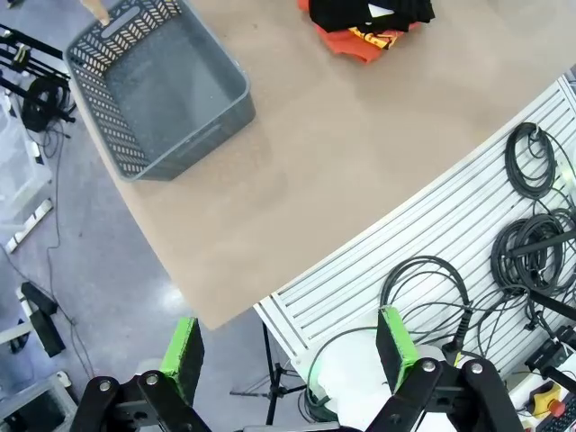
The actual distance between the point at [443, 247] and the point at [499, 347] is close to 322mm.
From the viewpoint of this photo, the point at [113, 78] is 533mm away.
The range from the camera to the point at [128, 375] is 1475mm.
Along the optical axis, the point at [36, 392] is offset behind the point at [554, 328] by 544mm.
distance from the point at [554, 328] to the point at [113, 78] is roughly 1221mm
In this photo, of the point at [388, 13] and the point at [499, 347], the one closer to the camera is the point at [388, 13].
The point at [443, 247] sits 653mm from the camera.
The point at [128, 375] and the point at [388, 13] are 1883mm apart.
